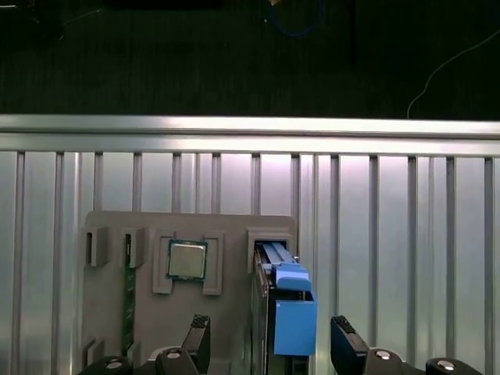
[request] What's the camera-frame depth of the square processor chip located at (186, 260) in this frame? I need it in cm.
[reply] 28.6 cm.
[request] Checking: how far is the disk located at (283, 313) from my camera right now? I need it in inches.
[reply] 5.9 in.
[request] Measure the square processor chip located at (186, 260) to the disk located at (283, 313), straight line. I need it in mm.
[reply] 155 mm.
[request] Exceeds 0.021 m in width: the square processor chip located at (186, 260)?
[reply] Yes.
